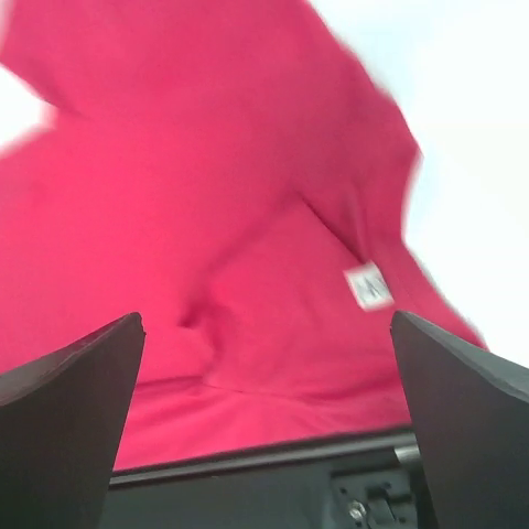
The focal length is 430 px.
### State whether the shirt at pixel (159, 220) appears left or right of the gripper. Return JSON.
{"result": "left"}

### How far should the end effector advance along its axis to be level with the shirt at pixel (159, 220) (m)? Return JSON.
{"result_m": 0.18}

